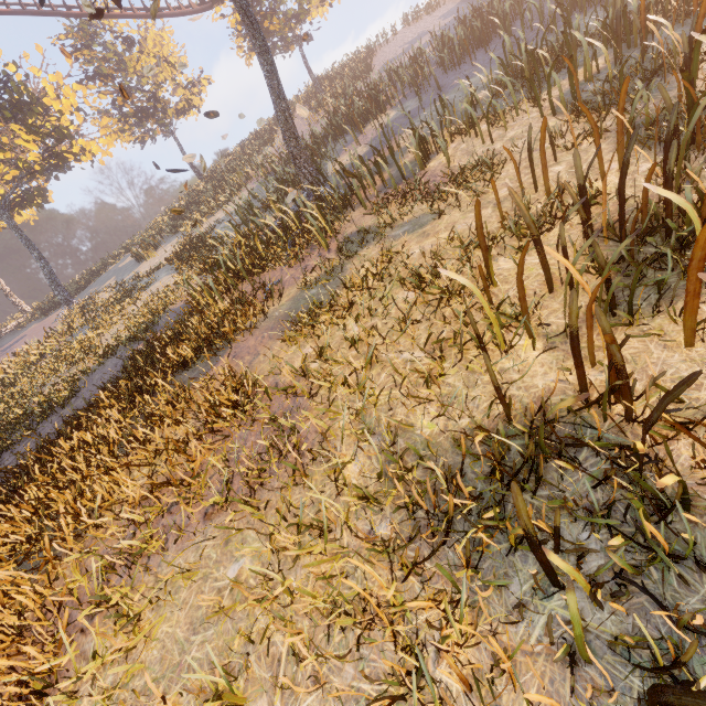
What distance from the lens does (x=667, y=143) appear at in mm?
3432

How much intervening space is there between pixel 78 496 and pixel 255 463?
3387 millimetres

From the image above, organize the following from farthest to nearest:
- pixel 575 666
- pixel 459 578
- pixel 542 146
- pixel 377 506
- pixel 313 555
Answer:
pixel 542 146 → pixel 313 555 → pixel 377 506 → pixel 459 578 → pixel 575 666

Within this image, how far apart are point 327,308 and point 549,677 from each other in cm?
495

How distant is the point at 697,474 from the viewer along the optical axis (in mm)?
2082

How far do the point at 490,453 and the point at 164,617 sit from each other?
3320 mm

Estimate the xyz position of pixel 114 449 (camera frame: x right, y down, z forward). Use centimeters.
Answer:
(-368, 149, 544)

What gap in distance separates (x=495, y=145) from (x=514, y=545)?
8.28 metres

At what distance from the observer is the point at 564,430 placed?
266 cm

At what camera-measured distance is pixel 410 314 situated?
438 cm

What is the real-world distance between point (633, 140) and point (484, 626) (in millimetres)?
4009

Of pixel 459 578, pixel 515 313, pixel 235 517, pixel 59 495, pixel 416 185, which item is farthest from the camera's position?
pixel 416 185

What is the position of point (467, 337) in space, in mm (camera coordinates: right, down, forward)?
(1271, -178, 3930)

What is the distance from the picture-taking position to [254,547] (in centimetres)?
333

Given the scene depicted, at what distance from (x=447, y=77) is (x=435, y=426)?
54.3 feet

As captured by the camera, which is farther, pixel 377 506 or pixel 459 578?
pixel 377 506

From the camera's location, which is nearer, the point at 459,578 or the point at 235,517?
the point at 459,578

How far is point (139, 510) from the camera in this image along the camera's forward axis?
4.51m

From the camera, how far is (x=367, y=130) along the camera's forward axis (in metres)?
15.0

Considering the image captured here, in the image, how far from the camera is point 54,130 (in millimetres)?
21688

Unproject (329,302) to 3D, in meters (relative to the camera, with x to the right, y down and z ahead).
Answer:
(-0.41, -0.87, 6.10)

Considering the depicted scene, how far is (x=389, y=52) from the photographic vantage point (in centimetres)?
2898

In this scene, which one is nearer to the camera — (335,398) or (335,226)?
(335,398)
